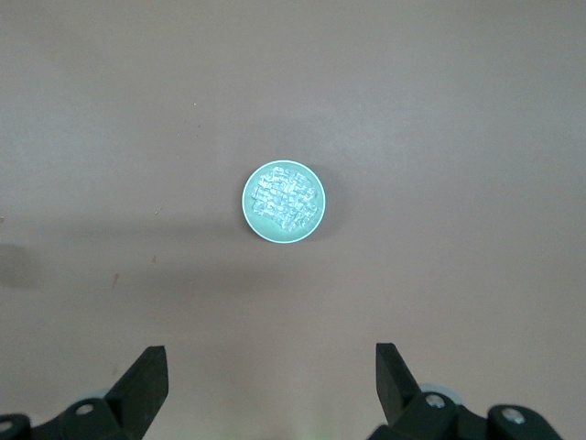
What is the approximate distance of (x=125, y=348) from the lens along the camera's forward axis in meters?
0.67

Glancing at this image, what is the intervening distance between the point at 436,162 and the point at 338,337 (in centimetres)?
36.3

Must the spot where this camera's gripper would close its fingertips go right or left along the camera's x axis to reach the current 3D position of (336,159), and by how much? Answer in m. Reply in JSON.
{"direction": "right", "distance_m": 0.083}

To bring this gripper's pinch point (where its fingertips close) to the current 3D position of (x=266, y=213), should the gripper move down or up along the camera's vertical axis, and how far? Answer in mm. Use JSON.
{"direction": "up", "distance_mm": 74}

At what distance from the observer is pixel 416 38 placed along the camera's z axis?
58.6cm

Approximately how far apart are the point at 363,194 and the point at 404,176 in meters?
0.08

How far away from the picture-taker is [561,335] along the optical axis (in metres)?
0.66

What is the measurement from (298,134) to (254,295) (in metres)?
0.30

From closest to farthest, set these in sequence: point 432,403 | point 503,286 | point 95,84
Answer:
point 432,403
point 95,84
point 503,286

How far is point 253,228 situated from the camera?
58.4 cm

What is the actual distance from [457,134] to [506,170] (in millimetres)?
109

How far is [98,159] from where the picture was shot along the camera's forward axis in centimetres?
61.8

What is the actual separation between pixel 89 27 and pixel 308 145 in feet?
1.37

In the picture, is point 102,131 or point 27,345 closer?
point 102,131

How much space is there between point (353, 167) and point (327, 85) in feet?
0.47

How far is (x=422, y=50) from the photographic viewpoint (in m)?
0.59

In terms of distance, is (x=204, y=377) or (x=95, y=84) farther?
(x=204, y=377)

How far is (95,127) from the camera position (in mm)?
611

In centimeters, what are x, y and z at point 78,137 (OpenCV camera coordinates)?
(-37.9, -14.6, 61.4)

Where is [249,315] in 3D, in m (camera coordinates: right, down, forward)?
(-0.085, 0.175, 0.657)

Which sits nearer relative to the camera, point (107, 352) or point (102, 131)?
point (102, 131)

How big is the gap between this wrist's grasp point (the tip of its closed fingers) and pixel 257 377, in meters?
0.57

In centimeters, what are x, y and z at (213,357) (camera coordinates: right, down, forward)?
(-15.4, 25.7, 67.0)

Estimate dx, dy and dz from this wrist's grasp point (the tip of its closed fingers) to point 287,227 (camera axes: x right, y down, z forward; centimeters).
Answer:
(-0.1, -4.9, 44.2)

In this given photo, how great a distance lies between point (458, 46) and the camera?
0.59m

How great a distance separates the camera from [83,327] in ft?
2.18

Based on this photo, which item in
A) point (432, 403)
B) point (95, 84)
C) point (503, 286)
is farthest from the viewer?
point (503, 286)
